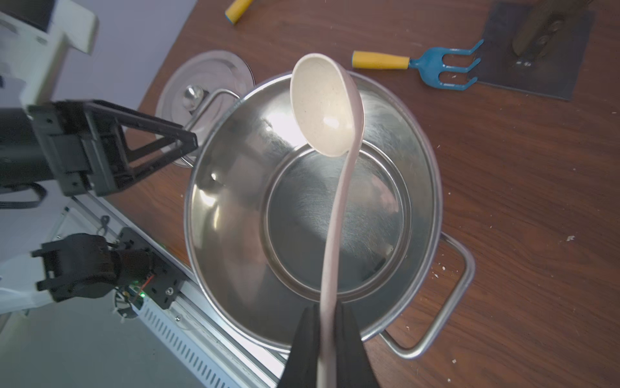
From the lens, the spot at x=146, y=265 is about 43.5 centimetres away.
Of the two, the spot at x=288, y=21 and the spot at x=559, y=361, the one nearest the camera is the spot at x=559, y=361.
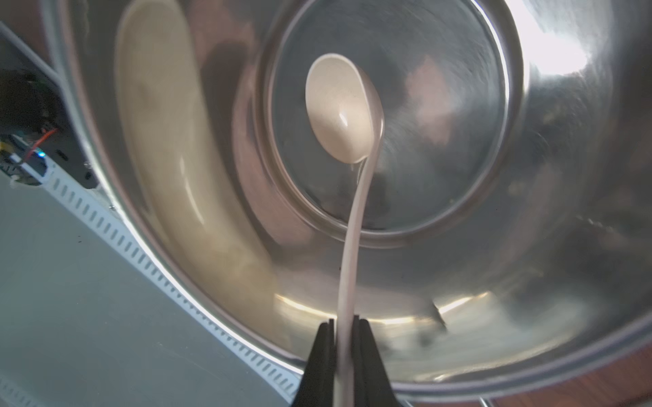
From the lens, the spot at x=346, y=380 is about 6.3 centimetres away.
Of the two, the spot at x=120, y=292 and the spot at x=384, y=391, the one nearest the camera is the spot at x=384, y=391.
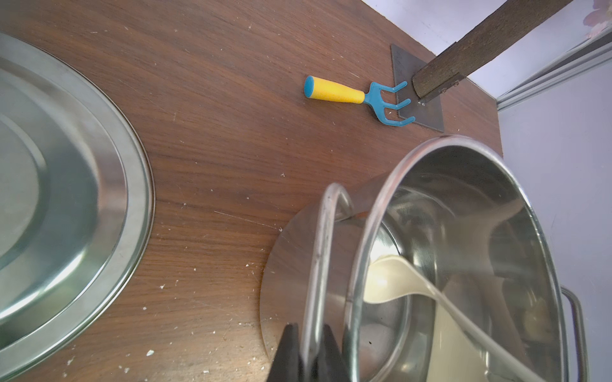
From the lens, the spot at x=211, y=125 is about 25.5 centimetres away.
